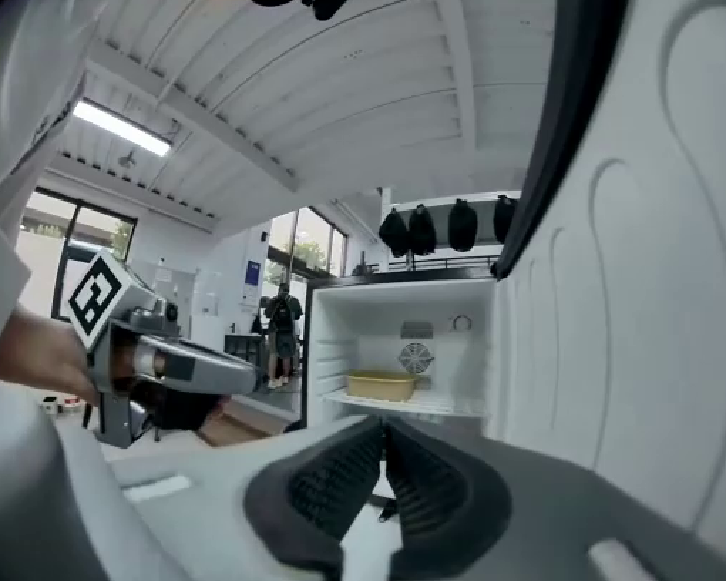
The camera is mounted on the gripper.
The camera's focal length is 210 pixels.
depth of the yellow container at 380,386 -> 0.4m
Let me know the depth of point 207,208. -> 3.0m
Let me know the depth of point 249,221. -> 3.1m
How far from the camera would you say point 288,184 is? -> 2.4m
